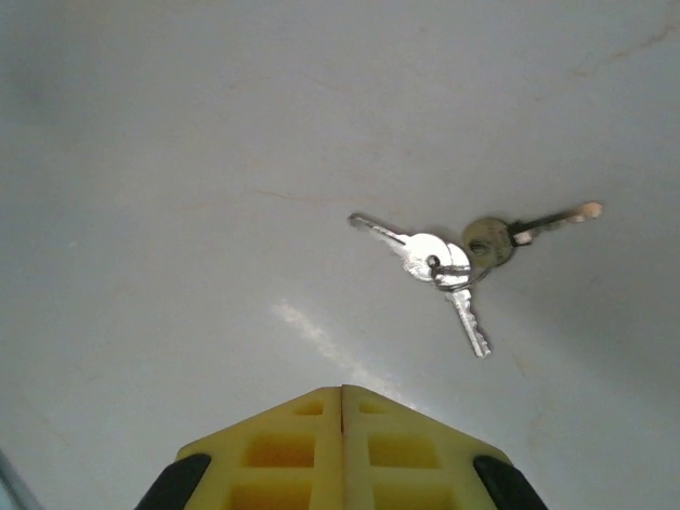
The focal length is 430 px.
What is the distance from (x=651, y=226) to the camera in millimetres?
116

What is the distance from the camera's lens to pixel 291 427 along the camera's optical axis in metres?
0.07

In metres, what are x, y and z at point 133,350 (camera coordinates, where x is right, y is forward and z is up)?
(-0.105, 0.213, -0.048)

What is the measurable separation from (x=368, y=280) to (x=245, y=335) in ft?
0.20

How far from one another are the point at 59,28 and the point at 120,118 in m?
0.07

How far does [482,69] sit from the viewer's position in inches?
5.22

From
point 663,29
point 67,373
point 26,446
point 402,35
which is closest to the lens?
point 663,29

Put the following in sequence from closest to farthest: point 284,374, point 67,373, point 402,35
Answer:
1. point 402,35
2. point 284,374
3. point 67,373

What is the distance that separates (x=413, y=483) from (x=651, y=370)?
9.6 cm

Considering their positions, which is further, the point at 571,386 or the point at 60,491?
the point at 60,491

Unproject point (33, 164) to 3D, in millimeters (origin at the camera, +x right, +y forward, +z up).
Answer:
(-178, 243, 53)

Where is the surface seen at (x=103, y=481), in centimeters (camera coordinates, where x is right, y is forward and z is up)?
(-13.1, 23.1, -12.5)

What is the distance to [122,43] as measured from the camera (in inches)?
8.02

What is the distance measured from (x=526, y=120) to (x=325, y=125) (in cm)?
6.9

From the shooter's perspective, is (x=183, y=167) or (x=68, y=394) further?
(x=68, y=394)

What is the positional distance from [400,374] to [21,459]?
0.888 feet

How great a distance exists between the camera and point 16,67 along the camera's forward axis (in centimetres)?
24.4

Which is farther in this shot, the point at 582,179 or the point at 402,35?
the point at 402,35

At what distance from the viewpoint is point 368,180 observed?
0.15 meters

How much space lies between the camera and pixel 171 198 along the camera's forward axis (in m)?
0.20

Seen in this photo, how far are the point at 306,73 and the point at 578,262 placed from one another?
0.375 feet

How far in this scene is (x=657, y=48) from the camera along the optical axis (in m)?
0.11

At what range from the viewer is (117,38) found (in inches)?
8.08
